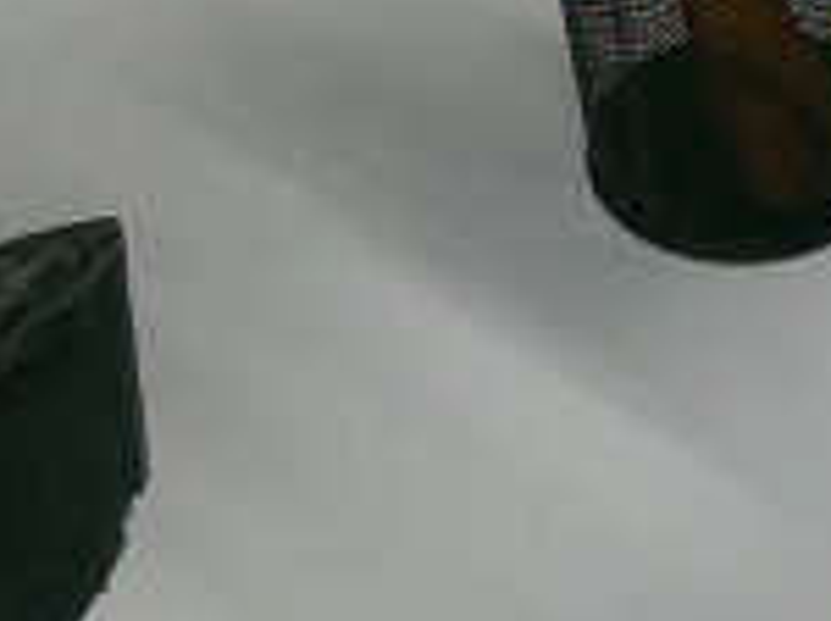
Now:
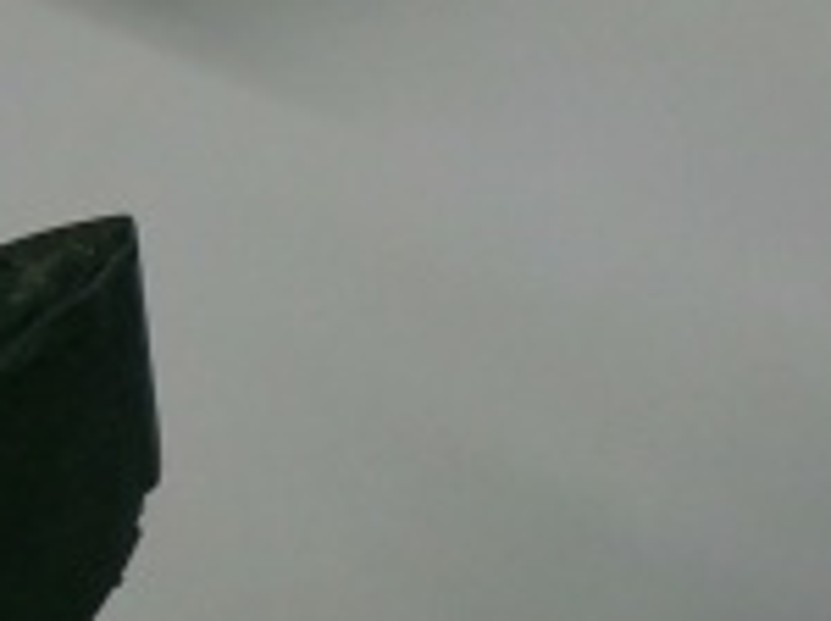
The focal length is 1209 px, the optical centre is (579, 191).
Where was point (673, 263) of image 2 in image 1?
out of view
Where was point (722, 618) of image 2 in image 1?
out of view
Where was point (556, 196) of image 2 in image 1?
out of view
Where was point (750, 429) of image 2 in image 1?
out of view
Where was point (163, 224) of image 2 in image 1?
out of view
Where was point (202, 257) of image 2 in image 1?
out of view
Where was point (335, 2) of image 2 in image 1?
[781, 359]
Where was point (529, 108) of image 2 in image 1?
out of view
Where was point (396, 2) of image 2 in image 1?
out of view
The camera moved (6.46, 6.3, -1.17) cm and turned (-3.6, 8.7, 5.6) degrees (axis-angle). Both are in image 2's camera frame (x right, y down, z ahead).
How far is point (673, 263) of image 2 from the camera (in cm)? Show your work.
In image 1: out of view, so can't triangulate
Estimated depth ≈ 23.0 cm
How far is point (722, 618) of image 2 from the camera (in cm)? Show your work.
In image 1: out of view, so can't triangulate
Estimated depth ≈ 18.6 cm
